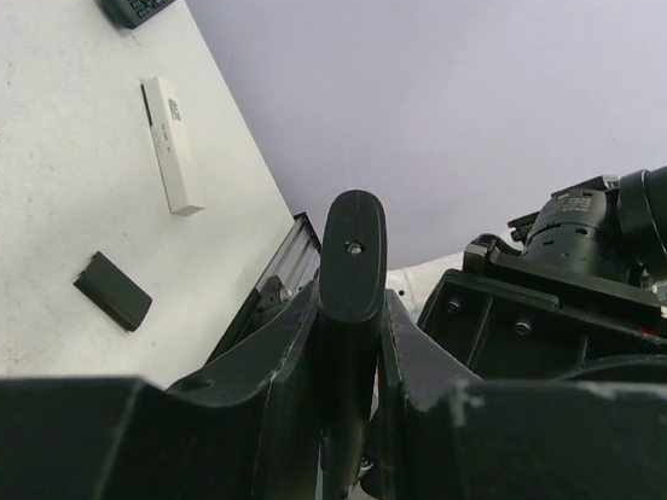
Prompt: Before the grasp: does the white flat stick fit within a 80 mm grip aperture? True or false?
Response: True.

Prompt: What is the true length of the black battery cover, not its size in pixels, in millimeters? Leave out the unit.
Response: 62

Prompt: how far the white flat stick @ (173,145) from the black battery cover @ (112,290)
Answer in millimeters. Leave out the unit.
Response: 185

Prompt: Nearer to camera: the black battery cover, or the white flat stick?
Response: black battery cover

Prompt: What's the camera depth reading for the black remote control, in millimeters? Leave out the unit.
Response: 101

